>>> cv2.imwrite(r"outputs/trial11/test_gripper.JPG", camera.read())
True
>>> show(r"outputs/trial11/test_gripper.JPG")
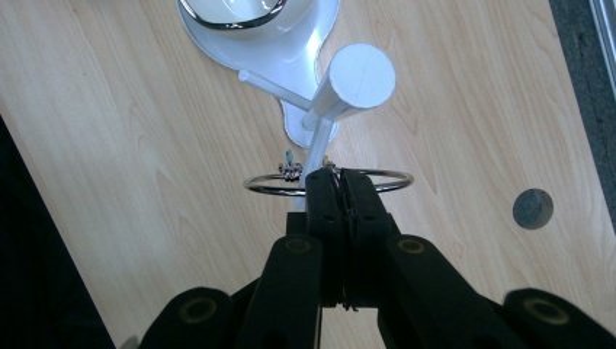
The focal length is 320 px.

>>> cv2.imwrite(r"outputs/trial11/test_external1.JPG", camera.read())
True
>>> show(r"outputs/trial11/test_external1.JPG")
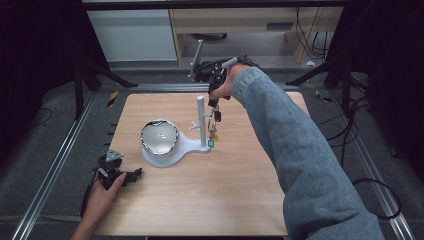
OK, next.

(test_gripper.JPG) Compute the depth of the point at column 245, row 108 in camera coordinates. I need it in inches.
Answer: 13.4
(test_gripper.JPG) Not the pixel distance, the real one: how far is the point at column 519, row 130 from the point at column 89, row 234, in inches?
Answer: 19.5
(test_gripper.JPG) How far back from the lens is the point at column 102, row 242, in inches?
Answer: 13.6
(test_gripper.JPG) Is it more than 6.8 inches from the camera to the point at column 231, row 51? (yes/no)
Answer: yes
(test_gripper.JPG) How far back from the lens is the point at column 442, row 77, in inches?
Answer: 13.7
